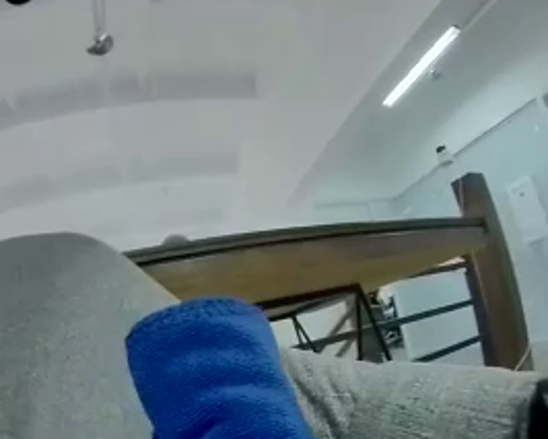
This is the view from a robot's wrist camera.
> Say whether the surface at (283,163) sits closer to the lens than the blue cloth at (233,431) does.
no
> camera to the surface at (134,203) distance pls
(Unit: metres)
4.974 metres
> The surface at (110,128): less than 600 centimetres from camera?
yes
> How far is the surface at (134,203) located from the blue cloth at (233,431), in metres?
5.390 metres
